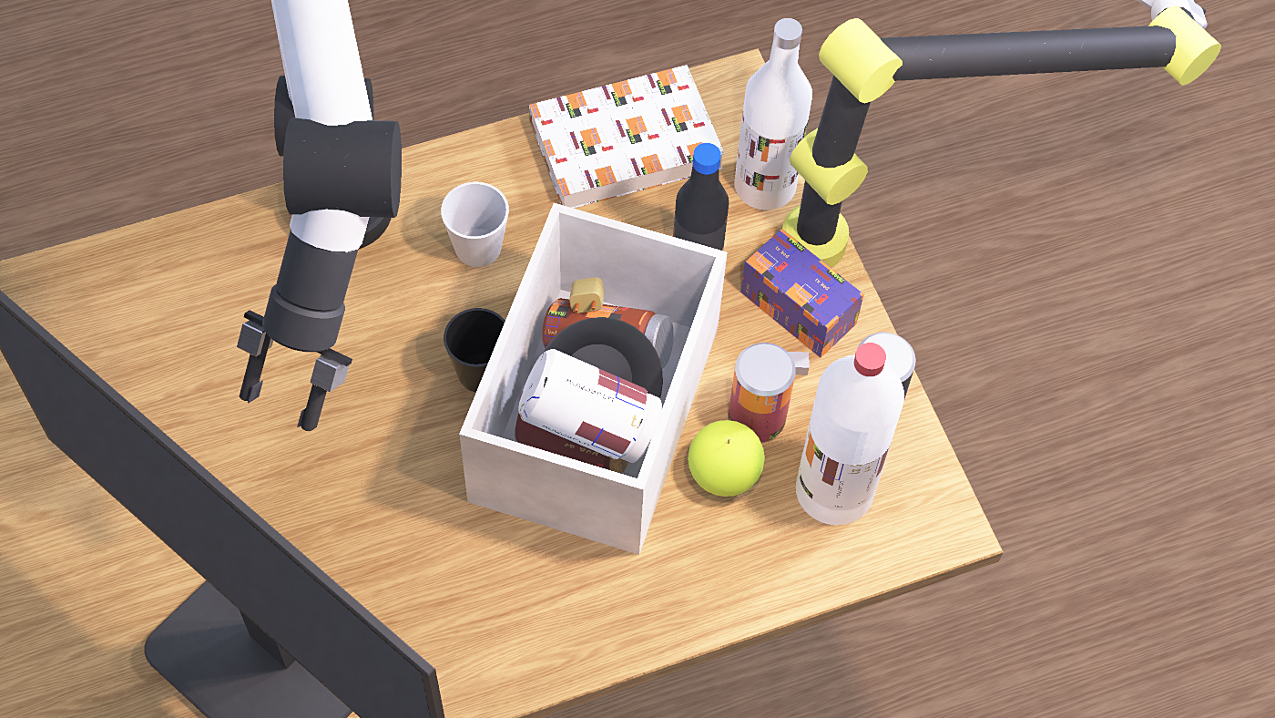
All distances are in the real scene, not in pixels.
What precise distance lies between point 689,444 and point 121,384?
2.136 ft

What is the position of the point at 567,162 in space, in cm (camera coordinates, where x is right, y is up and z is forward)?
(-8.4, 23.6, 235.0)

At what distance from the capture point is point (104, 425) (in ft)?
5.771

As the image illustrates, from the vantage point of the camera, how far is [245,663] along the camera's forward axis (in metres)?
2.063

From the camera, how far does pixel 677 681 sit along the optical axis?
2.902 meters

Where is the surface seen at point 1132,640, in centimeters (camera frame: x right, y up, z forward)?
(74.7, -42.4, 295.1)

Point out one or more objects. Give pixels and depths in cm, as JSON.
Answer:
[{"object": "box", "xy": [801, 292], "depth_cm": 222.7}, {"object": "bottle", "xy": [773, 123], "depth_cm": 220.8}]

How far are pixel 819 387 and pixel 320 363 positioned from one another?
0.501 meters

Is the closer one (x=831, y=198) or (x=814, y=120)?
(x=831, y=198)

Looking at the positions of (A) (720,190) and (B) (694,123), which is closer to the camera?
(A) (720,190)

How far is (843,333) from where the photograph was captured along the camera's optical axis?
7.465 feet

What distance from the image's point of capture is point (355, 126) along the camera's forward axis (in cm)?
179.1

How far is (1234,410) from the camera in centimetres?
314.4

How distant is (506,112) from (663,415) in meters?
1.457

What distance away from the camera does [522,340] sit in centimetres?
215.7

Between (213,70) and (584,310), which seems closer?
(584,310)

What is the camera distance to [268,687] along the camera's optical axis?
6.730 feet

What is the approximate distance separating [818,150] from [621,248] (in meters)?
0.243
